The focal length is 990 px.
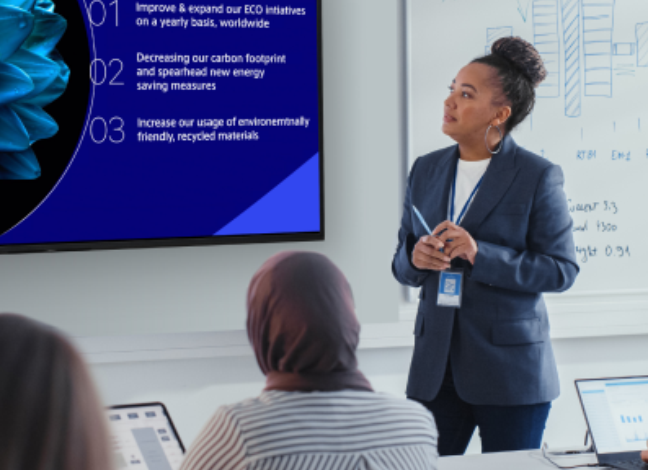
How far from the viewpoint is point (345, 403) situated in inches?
63.6

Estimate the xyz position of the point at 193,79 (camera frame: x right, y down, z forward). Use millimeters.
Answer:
(-418, -498, 3142)

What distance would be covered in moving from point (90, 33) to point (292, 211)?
2.82ft

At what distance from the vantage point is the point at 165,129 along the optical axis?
10.2 feet

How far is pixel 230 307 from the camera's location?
10.8 ft

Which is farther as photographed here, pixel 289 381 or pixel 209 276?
pixel 209 276

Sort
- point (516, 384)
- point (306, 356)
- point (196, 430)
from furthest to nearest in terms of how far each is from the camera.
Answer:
point (196, 430) > point (516, 384) > point (306, 356)

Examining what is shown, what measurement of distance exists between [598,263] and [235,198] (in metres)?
1.58

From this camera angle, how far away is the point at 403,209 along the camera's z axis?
328 cm

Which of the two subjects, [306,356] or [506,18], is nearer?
[306,356]

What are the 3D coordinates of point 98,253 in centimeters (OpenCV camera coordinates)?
(-73, 6, 316)

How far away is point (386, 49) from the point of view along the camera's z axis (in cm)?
342

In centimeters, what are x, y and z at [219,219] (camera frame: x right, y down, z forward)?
(-34, -5, 319)

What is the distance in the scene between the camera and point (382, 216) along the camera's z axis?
345 cm

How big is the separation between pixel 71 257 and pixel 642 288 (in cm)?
226

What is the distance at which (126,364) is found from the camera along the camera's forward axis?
10.7 feet

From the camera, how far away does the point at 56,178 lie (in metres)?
2.99

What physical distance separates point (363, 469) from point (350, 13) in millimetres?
2142

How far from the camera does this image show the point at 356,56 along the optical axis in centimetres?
339

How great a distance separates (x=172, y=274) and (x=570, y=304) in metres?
1.60

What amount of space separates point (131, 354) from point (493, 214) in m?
1.27

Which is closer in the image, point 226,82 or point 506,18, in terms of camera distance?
point 226,82

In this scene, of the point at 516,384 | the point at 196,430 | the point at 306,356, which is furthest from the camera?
the point at 196,430
